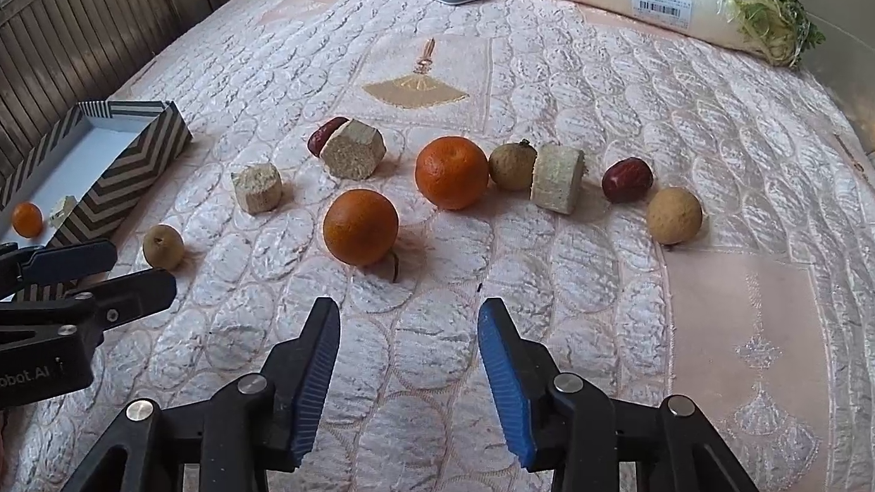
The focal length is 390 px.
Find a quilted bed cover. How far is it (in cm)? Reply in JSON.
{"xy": [678, 105], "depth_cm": 21.3}
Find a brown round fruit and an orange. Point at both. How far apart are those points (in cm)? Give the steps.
Brown round fruit: at (162, 242), depth ≈ 17.4 cm
Orange: at (453, 171), depth ≈ 16.8 cm
Difference in the image plane ≈ 15.0 cm
Depth difference = 17.4 − 16.8 = 0.6 cm
Distance = √(difference in the image plane² + depth difference²) = √(15.0² + 0.6²) = 15.0 cm
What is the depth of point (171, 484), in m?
0.054
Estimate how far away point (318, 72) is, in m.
0.299
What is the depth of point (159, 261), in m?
0.174
